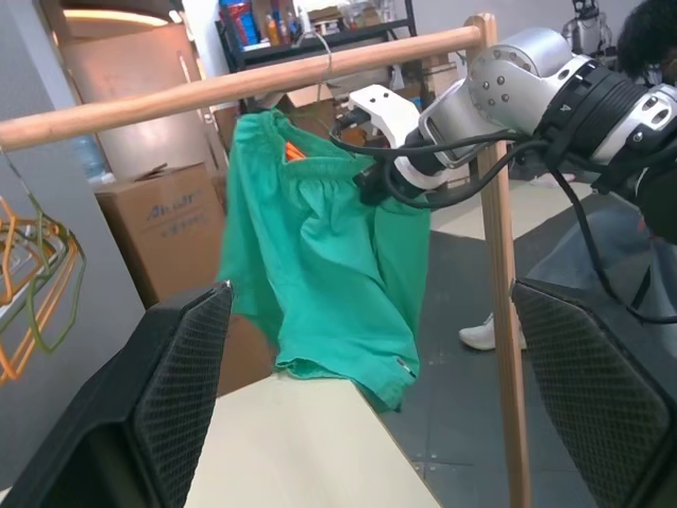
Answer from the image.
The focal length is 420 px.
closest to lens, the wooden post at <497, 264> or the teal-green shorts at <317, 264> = The teal-green shorts
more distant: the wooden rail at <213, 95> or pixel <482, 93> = The wooden rail at <213, 95>
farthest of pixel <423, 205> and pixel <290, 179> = Pixel <290, 179>
